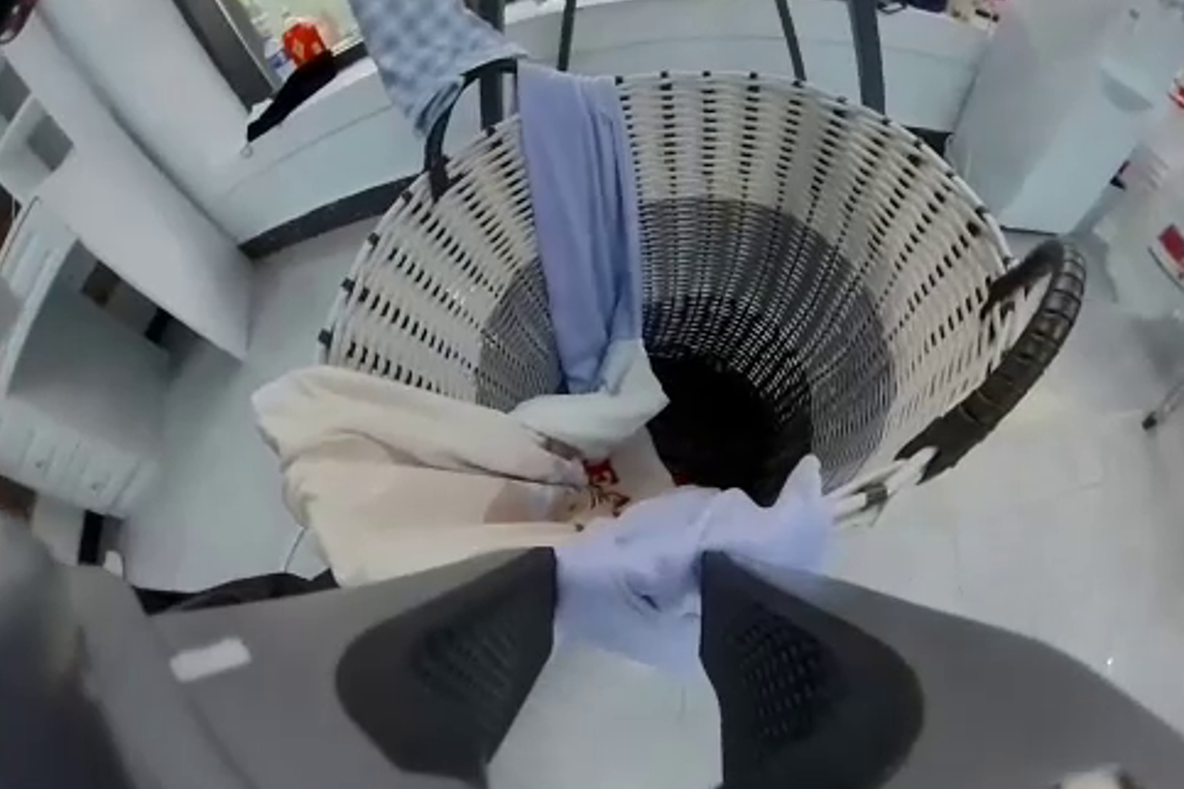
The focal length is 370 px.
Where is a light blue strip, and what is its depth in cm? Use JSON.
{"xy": [577, 226], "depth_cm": 34.7}
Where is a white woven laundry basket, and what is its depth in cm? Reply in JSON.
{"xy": [878, 226], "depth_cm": 27.1}
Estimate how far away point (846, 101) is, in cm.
24.7
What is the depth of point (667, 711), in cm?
35.7
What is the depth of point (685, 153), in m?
0.353
